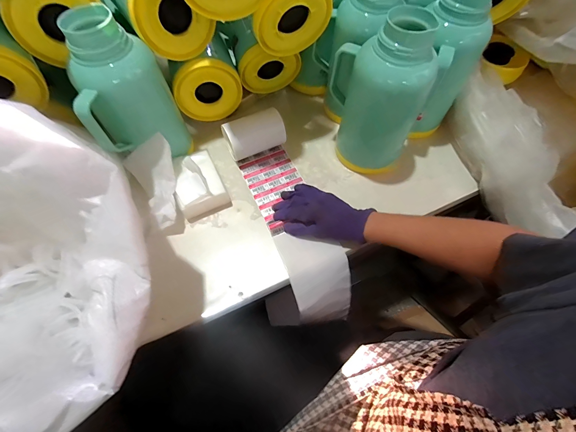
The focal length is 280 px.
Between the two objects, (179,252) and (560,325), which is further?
(179,252)

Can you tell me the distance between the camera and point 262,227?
52.7 centimetres

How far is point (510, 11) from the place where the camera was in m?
0.513

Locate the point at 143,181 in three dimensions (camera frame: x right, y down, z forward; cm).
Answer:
(-27.8, -6.5, 54.1)

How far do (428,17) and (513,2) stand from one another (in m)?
0.249

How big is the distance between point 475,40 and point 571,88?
0.287 m

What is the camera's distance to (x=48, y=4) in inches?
15.98

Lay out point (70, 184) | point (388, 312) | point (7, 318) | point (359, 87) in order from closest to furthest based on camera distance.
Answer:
point (70, 184) → point (7, 318) → point (359, 87) → point (388, 312)

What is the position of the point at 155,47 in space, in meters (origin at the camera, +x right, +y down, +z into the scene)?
(-0.217, -0.275, 0.461)

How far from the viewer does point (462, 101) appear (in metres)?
0.557

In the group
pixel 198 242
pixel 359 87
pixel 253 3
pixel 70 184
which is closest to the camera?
pixel 70 184

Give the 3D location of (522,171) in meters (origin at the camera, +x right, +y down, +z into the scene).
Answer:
(0.412, -0.078, 0.494)

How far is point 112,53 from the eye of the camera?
403mm

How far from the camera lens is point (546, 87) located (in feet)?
2.092

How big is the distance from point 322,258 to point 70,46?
0.480 m

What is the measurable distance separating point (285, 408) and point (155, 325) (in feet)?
1.514

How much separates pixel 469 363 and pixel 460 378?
15mm

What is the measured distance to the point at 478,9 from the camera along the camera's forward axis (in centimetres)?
43.2

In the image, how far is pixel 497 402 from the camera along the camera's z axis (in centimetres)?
20.2

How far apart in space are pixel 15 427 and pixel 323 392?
1.079ft

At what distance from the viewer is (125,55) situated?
1.348 feet

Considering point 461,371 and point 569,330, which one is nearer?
point 569,330

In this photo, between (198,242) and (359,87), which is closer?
(359,87)
